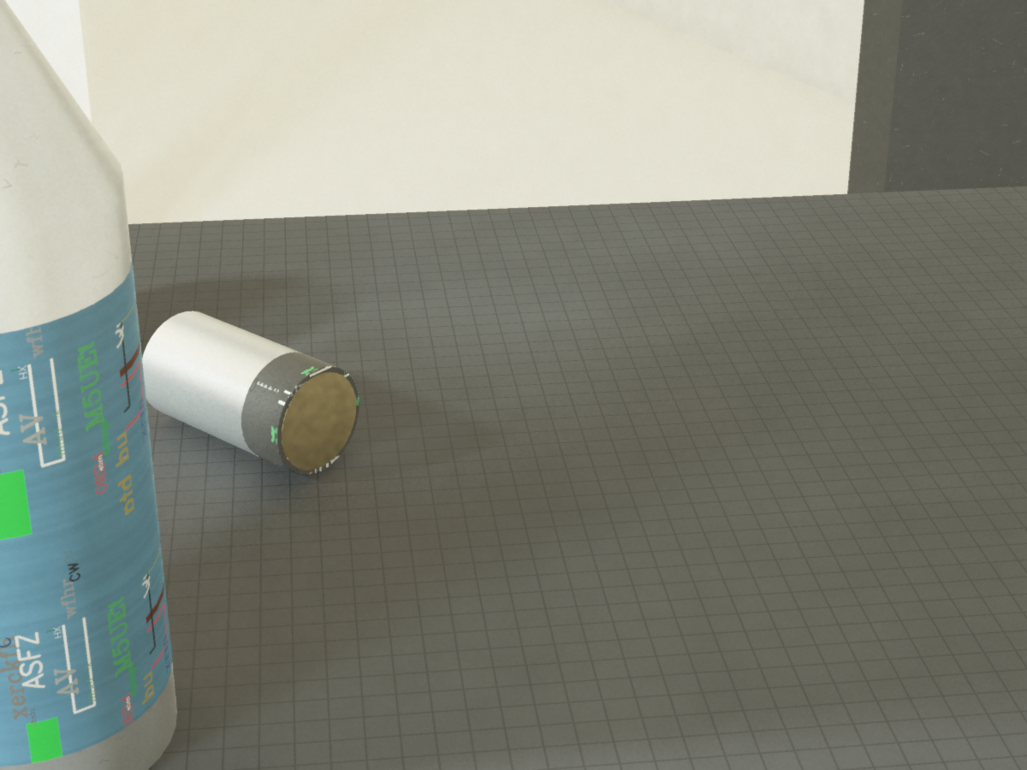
(1) Distance of the battery seen at column 251, row 392 from the lens? Tell me briefly.
Solution: Roughly 51.6cm from the viewpoint.
(2) Distance of point column 683, row 36 from the lens? Tell me briefly.
Solution: Roughly 382.5cm from the viewpoint.
(3) Distance of point column 137, row 215 from the lens? Tell me briefly.
Solution: Roughly 287.4cm from the viewpoint.
